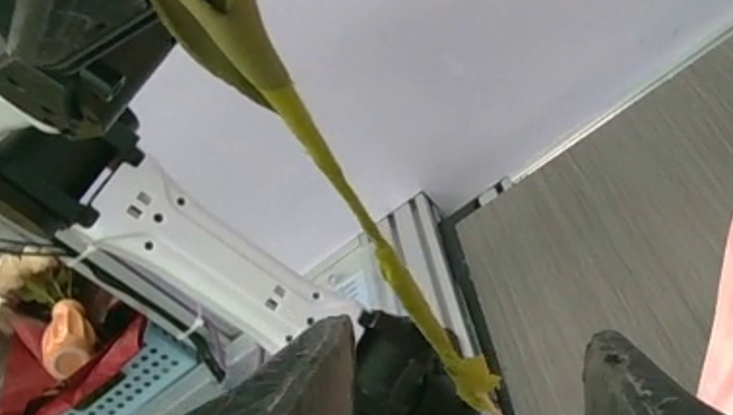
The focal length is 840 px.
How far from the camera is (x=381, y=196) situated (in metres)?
0.937

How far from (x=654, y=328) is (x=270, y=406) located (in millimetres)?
571

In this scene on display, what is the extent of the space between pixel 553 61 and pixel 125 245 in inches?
19.08

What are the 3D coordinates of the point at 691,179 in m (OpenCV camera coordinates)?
(0.277, -0.024, 0.686)

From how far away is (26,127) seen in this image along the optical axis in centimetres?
51.1

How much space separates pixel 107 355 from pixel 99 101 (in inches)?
27.98

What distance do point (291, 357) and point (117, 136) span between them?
453 mm

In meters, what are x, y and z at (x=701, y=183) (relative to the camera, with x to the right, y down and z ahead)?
(0.282, -0.021, 0.677)

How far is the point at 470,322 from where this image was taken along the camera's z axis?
75.9 centimetres

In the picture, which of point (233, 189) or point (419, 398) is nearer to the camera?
point (419, 398)

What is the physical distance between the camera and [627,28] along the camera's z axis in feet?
2.767

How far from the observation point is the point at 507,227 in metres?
0.809

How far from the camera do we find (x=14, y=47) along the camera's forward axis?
0.137m

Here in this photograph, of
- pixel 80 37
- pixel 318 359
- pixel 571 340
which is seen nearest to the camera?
pixel 318 359

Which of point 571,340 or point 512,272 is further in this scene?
point 512,272

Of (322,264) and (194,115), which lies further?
(322,264)

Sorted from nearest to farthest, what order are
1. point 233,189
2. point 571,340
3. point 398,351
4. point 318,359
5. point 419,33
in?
point 318,359
point 398,351
point 571,340
point 419,33
point 233,189

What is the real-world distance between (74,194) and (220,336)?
0.440 m

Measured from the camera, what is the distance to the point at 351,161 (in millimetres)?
905

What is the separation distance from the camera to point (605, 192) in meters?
0.745

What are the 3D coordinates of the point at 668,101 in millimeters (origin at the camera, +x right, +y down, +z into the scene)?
(285, -100, 765)

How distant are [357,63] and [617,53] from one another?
0.272 meters

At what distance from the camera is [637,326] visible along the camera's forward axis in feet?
2.067
